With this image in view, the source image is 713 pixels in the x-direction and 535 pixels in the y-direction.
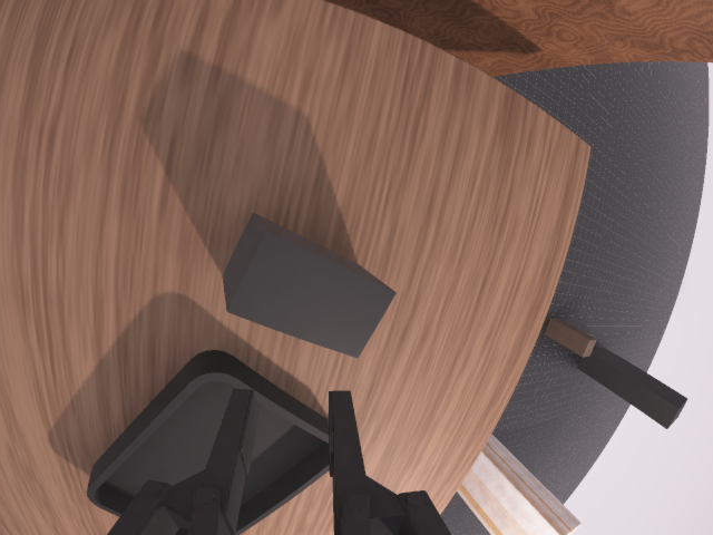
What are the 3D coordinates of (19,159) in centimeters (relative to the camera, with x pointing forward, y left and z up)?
(14.4, 21.6, 7.2)

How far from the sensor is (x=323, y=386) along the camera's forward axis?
0.948 feet

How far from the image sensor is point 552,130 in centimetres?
31.0

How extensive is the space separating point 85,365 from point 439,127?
0.33m

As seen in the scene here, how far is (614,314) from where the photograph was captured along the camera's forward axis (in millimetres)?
1985

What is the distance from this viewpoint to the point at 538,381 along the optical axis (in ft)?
5.77

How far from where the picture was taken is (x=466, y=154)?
27.5 cm

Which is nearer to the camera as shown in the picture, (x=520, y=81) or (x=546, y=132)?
(x=546, y=132)

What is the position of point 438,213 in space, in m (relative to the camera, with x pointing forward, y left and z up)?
(0.281, -0.067, 0.044)

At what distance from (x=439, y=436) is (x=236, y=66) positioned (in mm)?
420

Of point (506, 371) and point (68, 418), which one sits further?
point (506, 371)

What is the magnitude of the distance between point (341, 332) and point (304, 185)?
0.10 meters

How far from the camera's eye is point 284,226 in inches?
9.23

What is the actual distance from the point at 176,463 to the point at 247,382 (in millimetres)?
129

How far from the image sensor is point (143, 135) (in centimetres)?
17.9

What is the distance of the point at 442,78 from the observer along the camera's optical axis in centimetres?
24.6

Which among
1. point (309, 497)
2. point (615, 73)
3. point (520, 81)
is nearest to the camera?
point (309, 497)
